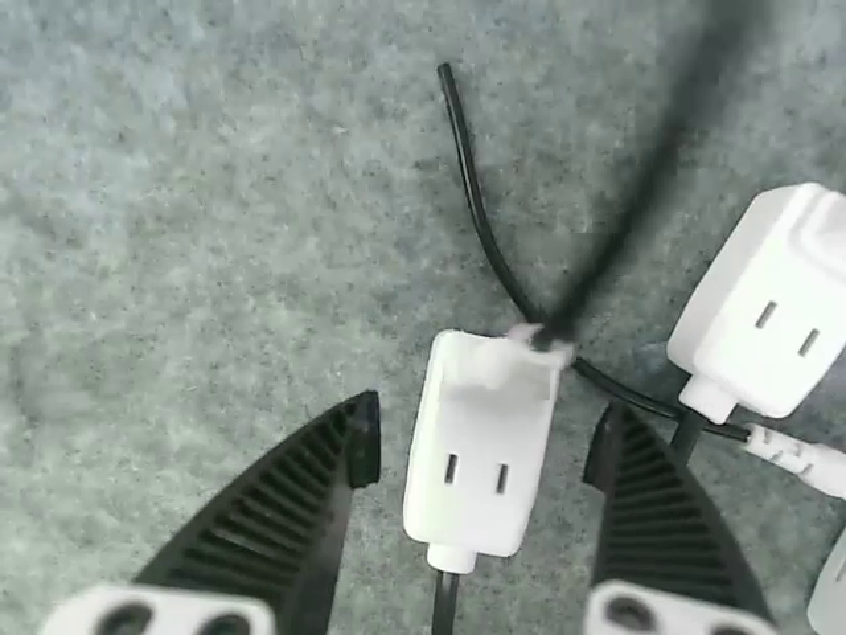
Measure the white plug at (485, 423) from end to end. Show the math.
True size ≈ 5.8 cm
Opposite edges: (453, 571), (504, 338)
Size in pixels = √((504 - 453)² + (571 - 338)²) = 239 px
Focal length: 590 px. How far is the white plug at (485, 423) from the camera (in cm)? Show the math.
Depth = focal length · true size / size in pixels = 590 · 5.8 / 239 = 14.3 cm
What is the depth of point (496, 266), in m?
0.152
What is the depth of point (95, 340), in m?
0.160
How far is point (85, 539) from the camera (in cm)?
16.4
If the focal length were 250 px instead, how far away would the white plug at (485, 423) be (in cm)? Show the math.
Depth = focal length · true size / size in pixels = 250 · 5.8 / 239 = 6.1 cm
